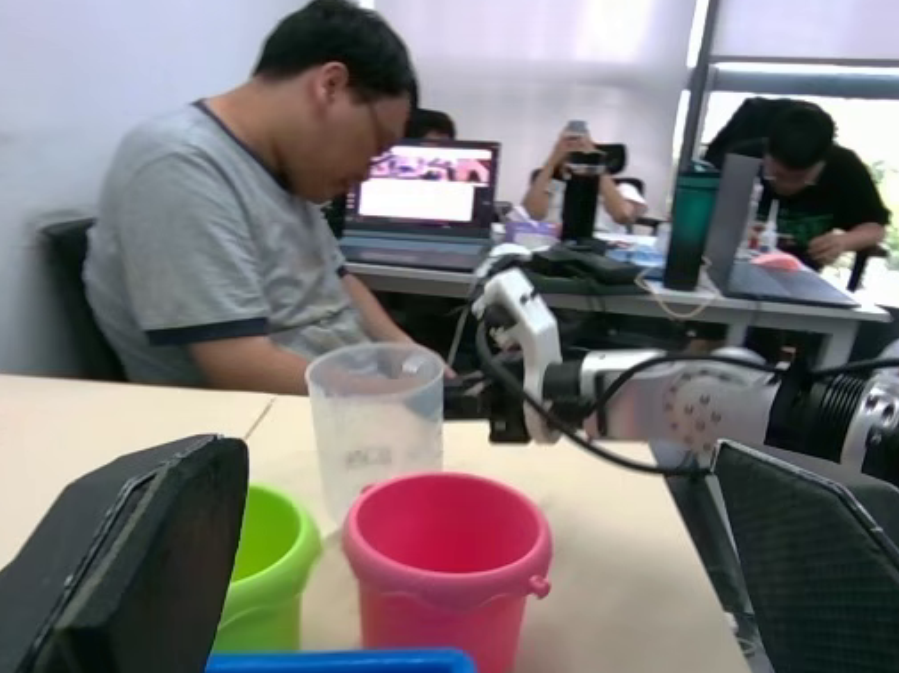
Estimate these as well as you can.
Q1. In the real world, how wide is the grey shirt?
A1. Approximately 12.8 in

Q2. Straight-line distance, the pink bucket at (469,583) to the grey shirt at (203,253)?
A2. Approximately 26.0 in

Q3. Depth reading at the grey shirt?
A3. Approximately 33.1 in

